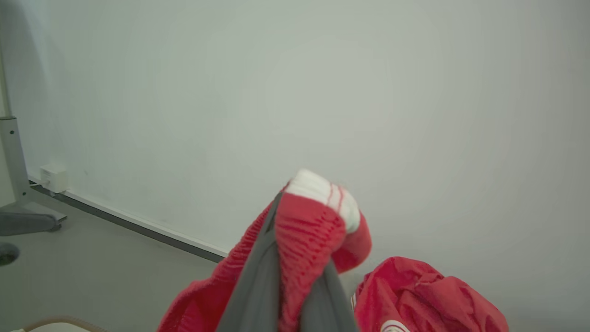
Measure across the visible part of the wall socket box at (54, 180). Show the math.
Actual span ≈ 11.5 cm
Opposite edges: (54, 163), (54, 192)
Span in pixels = 192 − 163 = 29 px
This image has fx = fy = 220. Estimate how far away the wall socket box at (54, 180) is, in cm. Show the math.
Distance = focal length × actual span ÷ span in pixels = 220 × 11.5 ÷ 29 = 87.2 cm
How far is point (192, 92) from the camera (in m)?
0.635
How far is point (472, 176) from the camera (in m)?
0.543
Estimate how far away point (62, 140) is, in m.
0.807
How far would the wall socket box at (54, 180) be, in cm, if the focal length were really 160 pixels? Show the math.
Distance = focal length × actual span ÷ span in pixels = 160 × 11.5 ÷ 29 = 63.4 cm
